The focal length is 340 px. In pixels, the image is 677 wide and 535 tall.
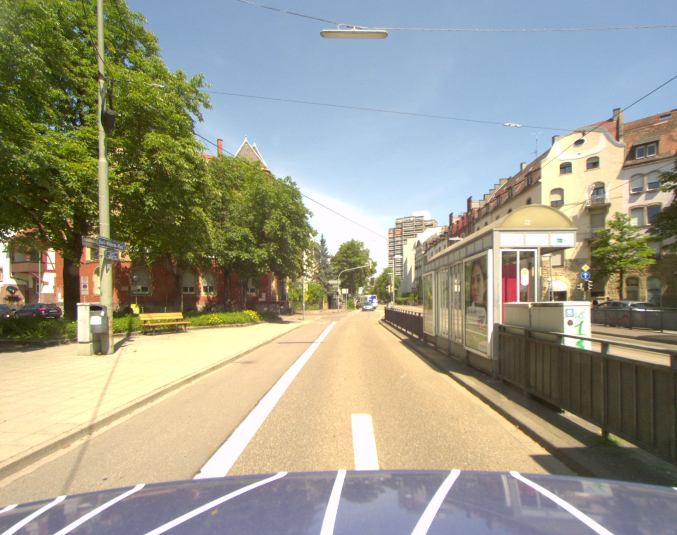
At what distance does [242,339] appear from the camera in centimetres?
1344

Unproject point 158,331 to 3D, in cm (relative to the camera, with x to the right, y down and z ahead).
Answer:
(-748, 269, 1391)

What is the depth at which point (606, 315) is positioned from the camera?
15.6 m

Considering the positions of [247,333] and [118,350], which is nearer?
[118,350]

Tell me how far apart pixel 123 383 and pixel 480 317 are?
270 inches

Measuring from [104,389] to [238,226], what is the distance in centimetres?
1715

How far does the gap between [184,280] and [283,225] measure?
1866cm

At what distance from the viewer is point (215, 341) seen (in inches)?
503

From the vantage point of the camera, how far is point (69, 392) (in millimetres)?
5641

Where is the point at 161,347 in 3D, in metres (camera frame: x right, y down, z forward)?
(-5.79, 2.65, 10.89)

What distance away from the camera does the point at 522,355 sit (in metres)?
4.60

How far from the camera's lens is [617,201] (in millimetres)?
35545

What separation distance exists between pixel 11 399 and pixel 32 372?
86.7 inches

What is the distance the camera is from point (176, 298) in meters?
31.4

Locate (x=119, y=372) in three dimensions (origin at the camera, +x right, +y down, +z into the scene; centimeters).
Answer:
(-477, 231, 721)

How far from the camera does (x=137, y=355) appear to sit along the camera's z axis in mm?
9301

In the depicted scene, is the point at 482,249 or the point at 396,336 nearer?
the point at 482,249

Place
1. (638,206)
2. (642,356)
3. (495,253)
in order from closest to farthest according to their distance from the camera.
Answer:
1. (495,253)
2. (642,356)
3. (638,206)

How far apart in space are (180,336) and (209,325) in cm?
273

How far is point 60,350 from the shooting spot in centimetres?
985

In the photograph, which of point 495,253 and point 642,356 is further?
point 642,356

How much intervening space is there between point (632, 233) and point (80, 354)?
41386mm

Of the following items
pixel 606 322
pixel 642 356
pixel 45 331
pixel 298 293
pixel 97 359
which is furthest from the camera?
pixel 298 293
